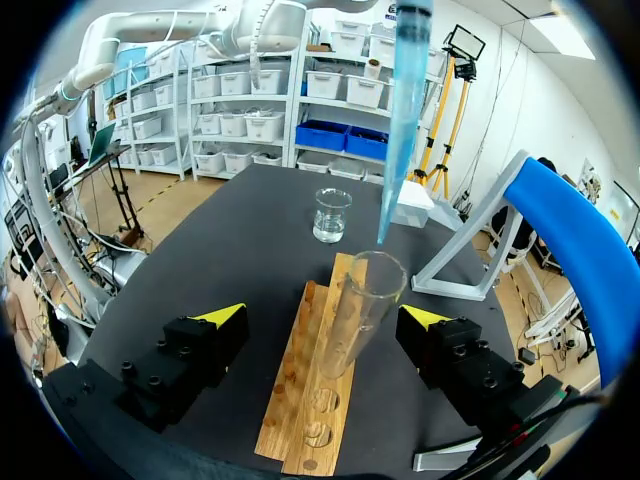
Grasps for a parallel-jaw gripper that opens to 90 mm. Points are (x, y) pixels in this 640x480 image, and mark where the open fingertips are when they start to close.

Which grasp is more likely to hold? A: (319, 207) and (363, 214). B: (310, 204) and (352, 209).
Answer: B

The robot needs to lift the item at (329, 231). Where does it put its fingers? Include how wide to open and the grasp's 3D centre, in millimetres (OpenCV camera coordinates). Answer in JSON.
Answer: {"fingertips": [[308, 208], [353, 215]], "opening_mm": 84, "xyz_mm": [13, -39, 382]}

